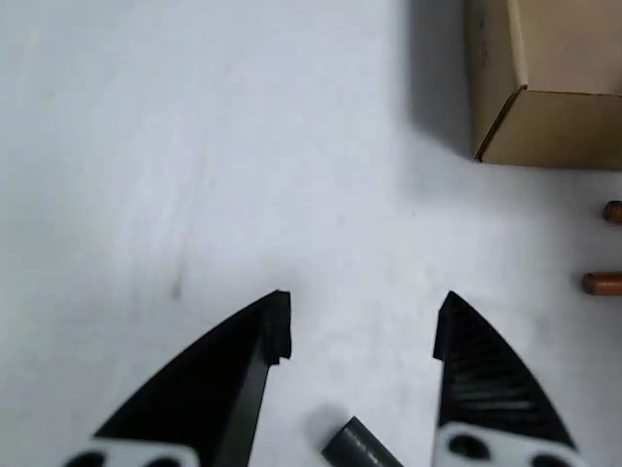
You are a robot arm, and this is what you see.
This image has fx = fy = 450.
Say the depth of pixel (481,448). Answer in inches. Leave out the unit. 2.9
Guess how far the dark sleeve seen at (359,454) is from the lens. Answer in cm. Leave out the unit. 15.5
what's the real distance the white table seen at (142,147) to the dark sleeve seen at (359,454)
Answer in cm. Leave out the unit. 16.9
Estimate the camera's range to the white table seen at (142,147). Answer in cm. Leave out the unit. 22.5
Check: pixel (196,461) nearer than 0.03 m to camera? no
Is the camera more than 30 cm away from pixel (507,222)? no
